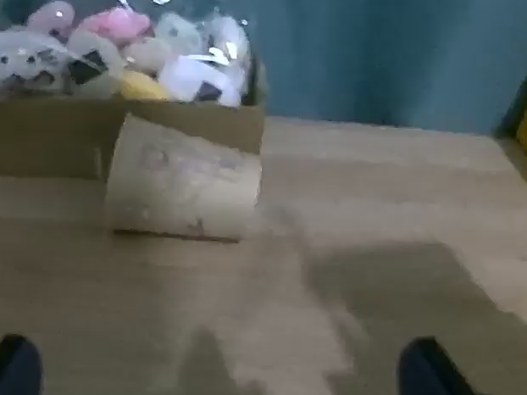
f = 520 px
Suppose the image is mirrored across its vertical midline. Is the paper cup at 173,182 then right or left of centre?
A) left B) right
B
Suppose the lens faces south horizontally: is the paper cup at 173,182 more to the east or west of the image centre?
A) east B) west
A
